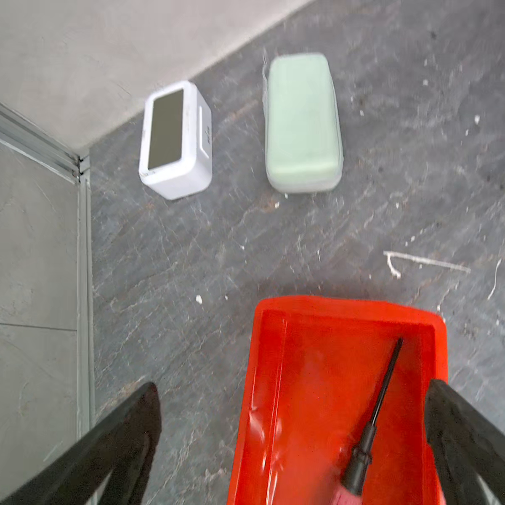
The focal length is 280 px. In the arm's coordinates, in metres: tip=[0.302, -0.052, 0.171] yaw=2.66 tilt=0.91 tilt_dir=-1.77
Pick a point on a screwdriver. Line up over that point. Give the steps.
Screwdriver: pixel (355, 470)
Where the gripper would land: (355, 382)
Offset right in the image ≈ -0.004 m
Offset up in the image ≈ -0.054 m
Image right, in the arm's axes = (cos(yaw), sin(yaw)) = (cos(2.66), sin(2.66)) = (-0.886, 0.463)
Image up, in the arm's axes = (-sin(yaw), cos(yaw)) = (-0.463, -0.886)
Move = offset right * image right + offset up * image up = -0.004 * (-0.886, 0.463) + (-0.054) * (-0.463, -0.886) = (0.029, 0.046) m
New position = tip + move = (0.302, -0.052) + (0.029, 0.046) = (0.331, -0.006) m
Length of the move = sqrt(0.029^2 + 0.046^2) = 0.054 m
Already lined up (within 0.02 m)? 0.054 >= 0.02, so no
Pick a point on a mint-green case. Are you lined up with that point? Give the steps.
Mint-green case: pixel (302, 134)
Where the gripper would land: (355, 382)
Offset right in the image ≈ -0.027 m
Offset up in the image ≈ 0.214 m
Image right, in the arm's axes = (cos(yaw), sin(yaw)) = (cos(2.66), sin(2.66)) = (-0.886, 0.463)
Image up, in the arm's axes = (-sin(yaw), cos(yaw)) = (-0.463, -0.886)
Move = offset right * image right + offset up * image up = -0.027 * (-0.886, 0.463) + 0.214 * (-0.463, -0.886) = (-0.075, -0.202) m
New position = tip + move = (0.302, -0.052) + (-0.075, -0.202) = (0.227, -0.254) m
Length of the move = sqrt((-0.075)^2 + (-0.202)^2) = 0.215 m
Lined up (within 0.02 m)? 0.215 >= 0.02, so no
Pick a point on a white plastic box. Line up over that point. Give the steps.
White plastic box: pixel (176, 137)
Where the gripper would land: (355, 382)
Offset right in the image ≈ -0.183 m
Offset up in the image ≈ 0.251 m
Image right, in the arm's axes = (cos(yaw), sin(yaw)) = (cos(2.66), sin(2.66)) = (-0.886, 0.463)
Image up, in the arm's axes = (-sin(yaw), cos(yaw)) = (-0.463, -0.886)
Move = offset right * image right + offset up * image up = -0.183 * (-0.886, 0.463) + 0.251 * (-0.463, -0.886) = (0.046, -0.307) m
New position = tip + move = (0.302, -0.052) + (0.046, -0.307) = (0.348, -0.359) m
Length of the move = sqrt(0.046^2 + (-0.307)^2) = 0.310 m
Already lined up (within 0.02 m)? 0.310 >= 0.02, so no
